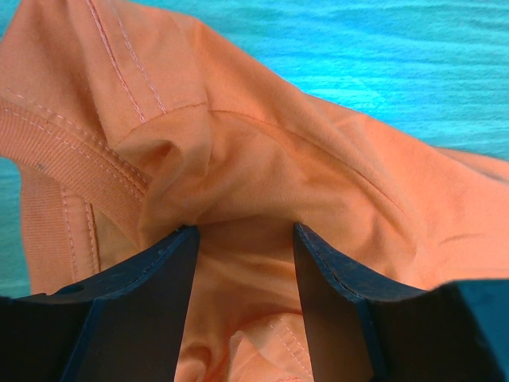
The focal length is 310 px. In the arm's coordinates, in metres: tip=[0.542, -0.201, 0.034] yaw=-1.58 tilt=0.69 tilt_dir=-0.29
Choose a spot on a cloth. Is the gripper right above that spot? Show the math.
Cloth: at (144, 129)
Going straight down, the gripper lands at: (244, 229)
Gap right in the image ≈ -0.040 m
Gap up in the image ≈ 0.048 m
Image right, in the arm's axes = (cos(yaw), sin(yaw)) = (cos(-1.58), sin(-1.58)) = (-0.009, -1.000)
Image up, in the arm's axes = (-sin(yaw), cos(yaw)) = (1.000, -0.009)
Move = gap right * image right + gap up * image up = -0.040 * (-0.009, -1.000) + 0.048 * (1.000, -0.009) = (0.048, 0.040) m
New position = tip + move = (0.542, -0.201) + (0.048, 0.040) = (0.590, -0.161) m
Distance to move = sqrt(0.048^2 + 0.040^2) = 0.062 m
Lined up (within 0.02 m)? 0.062 >= 0.02, so no
